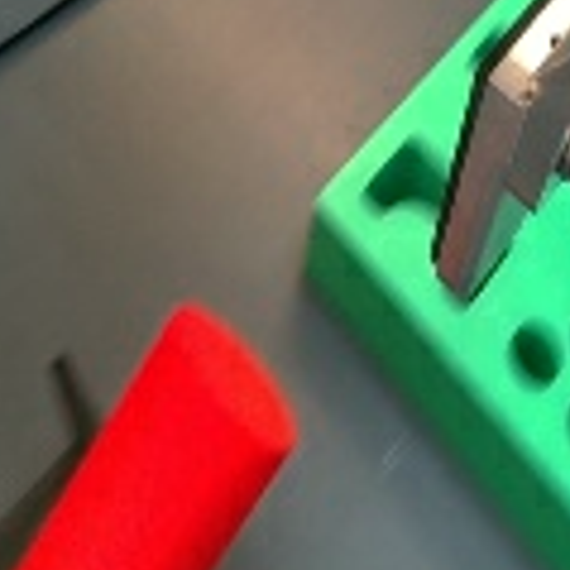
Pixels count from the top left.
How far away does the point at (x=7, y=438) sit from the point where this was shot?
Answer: approximately 33.9 cm
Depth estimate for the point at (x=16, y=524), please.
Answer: approximately 32.0 cm
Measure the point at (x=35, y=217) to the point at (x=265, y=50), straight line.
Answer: approximately 15.0 cm
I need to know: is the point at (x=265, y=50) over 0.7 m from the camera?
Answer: no
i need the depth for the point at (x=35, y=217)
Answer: approximately 37.9 cm
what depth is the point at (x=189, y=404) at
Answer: approximately 22.0 cm
